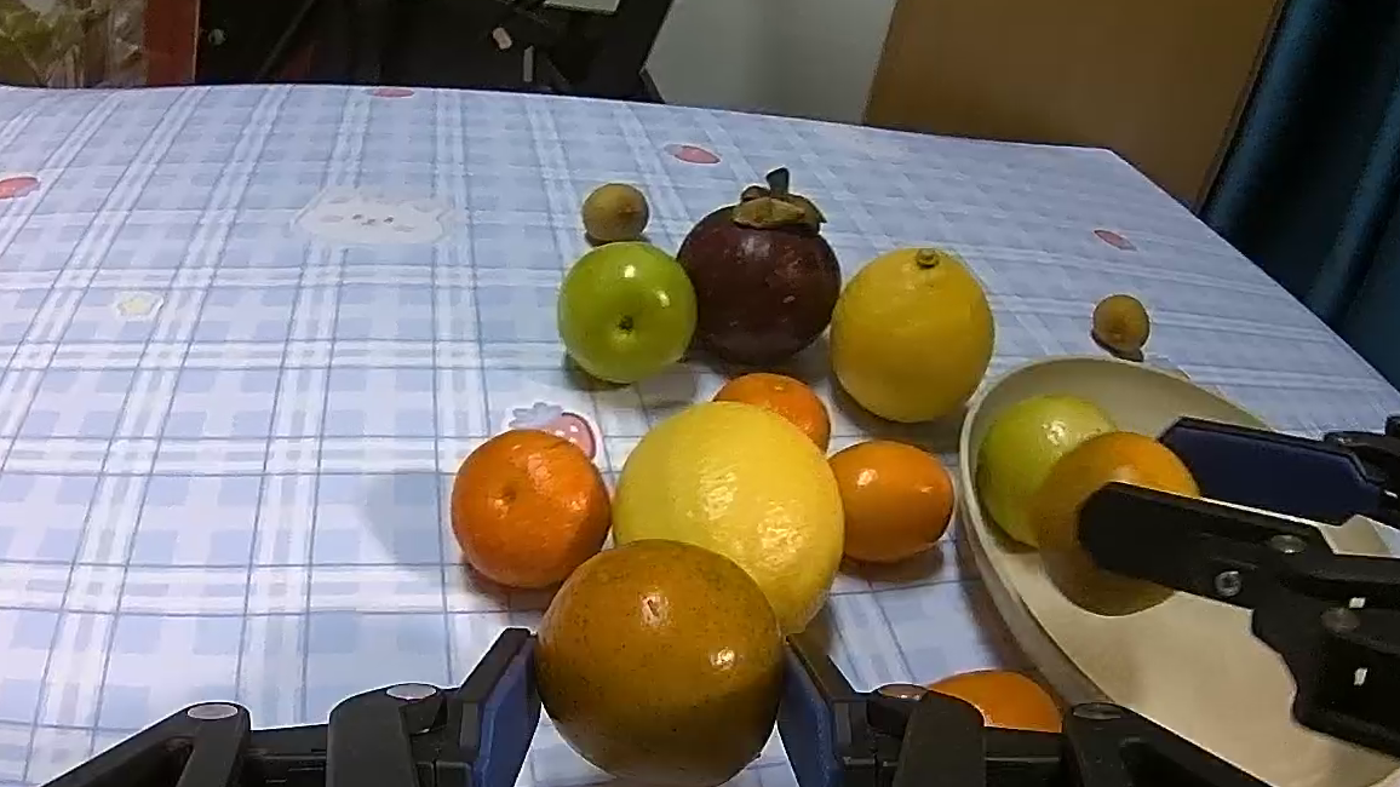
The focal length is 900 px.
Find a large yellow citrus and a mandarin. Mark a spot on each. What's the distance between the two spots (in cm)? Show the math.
Large yellow citrus: at (732, 510), depth ≈ 19.0 cm
Mandarin: at (528, 506), depth ≈ 20.0 cm
Difference across the image ≈ 4.5 cm
Depth difference = 20.0 - 19.0 = 1.0 cm
Distance = √(difference across the image² + depth difference²) = √(4.5² + 1.0²) = 4.6 cm
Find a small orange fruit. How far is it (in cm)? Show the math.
Location: (895, 500)
Edges: (886, 441), (904, 564)
Size in the image = √((904 - 886)² + (564 - 441)²) = 124 px
True size ≈ 3.3 cm
Distance = focal length × true size / size in the image = 900 × 3.3 / 124 = 24.0 cm
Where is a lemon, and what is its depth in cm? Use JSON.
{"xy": [913, 334], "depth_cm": 26.2}
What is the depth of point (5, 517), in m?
0.193
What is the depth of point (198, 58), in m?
1.058
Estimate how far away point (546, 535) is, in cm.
19.9
